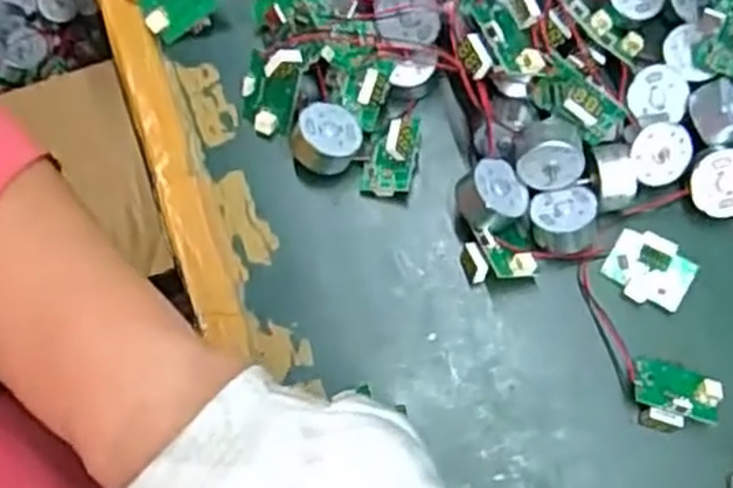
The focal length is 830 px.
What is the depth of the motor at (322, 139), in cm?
30.5
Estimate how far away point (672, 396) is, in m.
0.278
